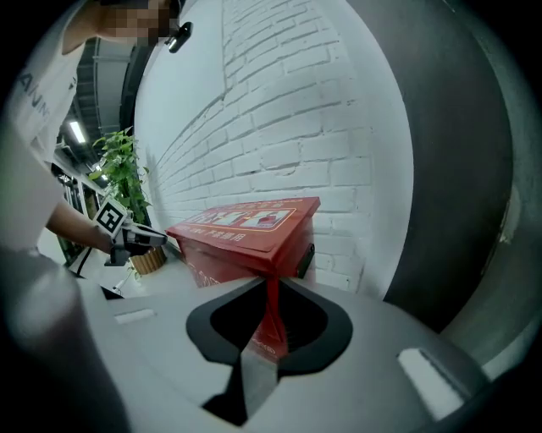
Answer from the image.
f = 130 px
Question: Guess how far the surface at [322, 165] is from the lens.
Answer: Approx. 0.274 m

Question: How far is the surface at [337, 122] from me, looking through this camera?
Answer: Approx. 0.223 m

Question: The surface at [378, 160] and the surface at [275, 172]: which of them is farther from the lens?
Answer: The surface at [275, 172]

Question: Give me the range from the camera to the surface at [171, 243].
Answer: Approx. 1.308 m

